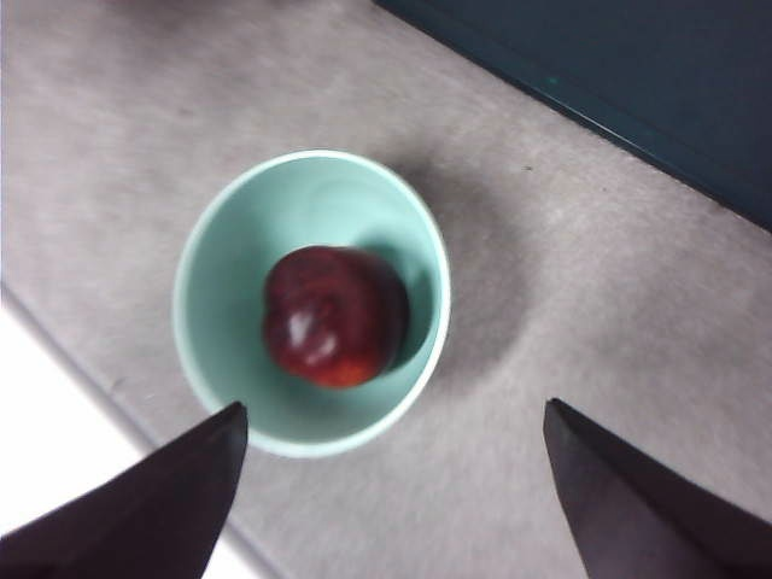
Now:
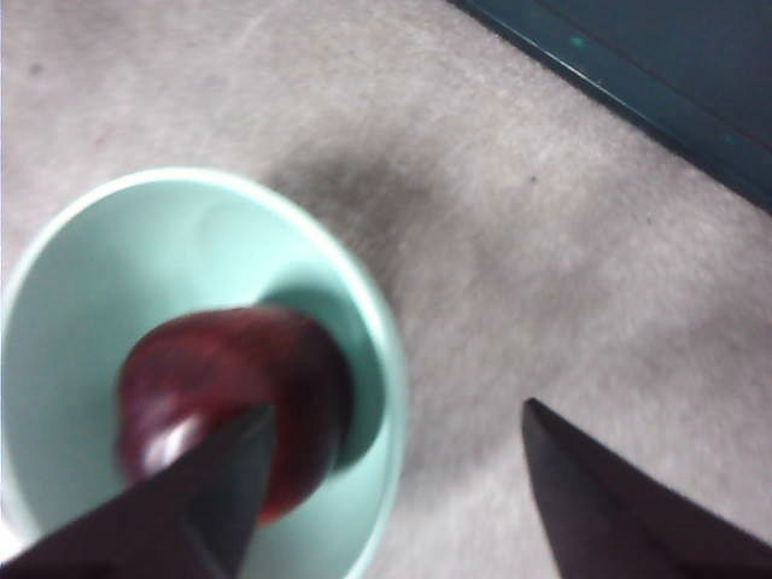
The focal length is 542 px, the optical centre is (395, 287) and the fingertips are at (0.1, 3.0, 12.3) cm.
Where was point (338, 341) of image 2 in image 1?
[401, 278]
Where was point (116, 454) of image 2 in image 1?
[266, 324]
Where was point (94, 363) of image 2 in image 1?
[237, 287]
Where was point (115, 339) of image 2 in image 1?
[250, 273]
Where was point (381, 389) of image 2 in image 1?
[431, 307]
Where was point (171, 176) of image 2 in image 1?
[309, 155]
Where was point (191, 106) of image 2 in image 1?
[296, 133]
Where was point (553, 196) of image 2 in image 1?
[541, 177]
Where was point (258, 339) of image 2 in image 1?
[356, 260]
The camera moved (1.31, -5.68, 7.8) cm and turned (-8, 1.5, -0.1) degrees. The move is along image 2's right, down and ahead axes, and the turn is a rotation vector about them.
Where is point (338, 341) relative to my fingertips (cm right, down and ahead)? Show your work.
Match in image 1: (401, 278)
Lens distortion: small
Without the rotation = (401, 278) rotated by (8, -1.5, 0.1) degrees = (387, 202)
Disparity in y = 202 - 341 = -139 px
Pixels from centre = 202 - 287 = -85 px
Depth = (focal length * move down - pixels from centre * move ahead) / disparity = (542 * (-5.68) - (-85) * 7.8) / (-139) = (-3078.56 - (-663)) / (-139) = -2415.56 / (-139) = 17.4 cm
Right of the camera = (x - centre x) * depth / focal length = (338 - 395) * 17.4 / 542 = -1.8 cm
Down from the camera = (y - centre y) * depth / focal length = (341 - 287) * 17.4 / 542 = 1.7 cm
From the fingertips = (right, down, depth) - fingertips = (-1.8, 1.7, 17.4) - (0.1, 3.0, 12.3) = (-1.9, -1.3, 5.1) cm
If I closed now, would that point be between the fingertips? no
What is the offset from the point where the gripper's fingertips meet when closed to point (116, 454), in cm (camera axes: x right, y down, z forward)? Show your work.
Match in image 1: (266, 324)
Lens distortion: small
Without the rotation = (266, 324) rotated by (8, -1.5, 0.1) degrees = (251, 248)
Disparity in y = 248 - 454 = -206 px
Pixels from centre = 248 - 287 = -39 px
Depth = (focal length * move down - pixels from centre * move ahead) / disparity = (542 * (-5.68) - (-39) * 7.8) / (-206) = (-3078.56 - (-304.2)) / (-206) = -2774.36 / (-206) = 13.5 cm
Right of the camera = (x - centre x) * depth / focal length = (116 - 395) * 13.5 / 542 = -6.9 cm
Down from the camera = (y - centre y) * depth / focal length = (454 - 287) * 13.5 / 542 = 4.2 cm
From the fingertips = (right, down, depth) - fingertips = (-6.9, 4.2, 13.5) - (0.1, 3.0, 12.3) = (-7.0, 1.2, 1.2) cm
If I closed now, would that point be between the fingertips? no
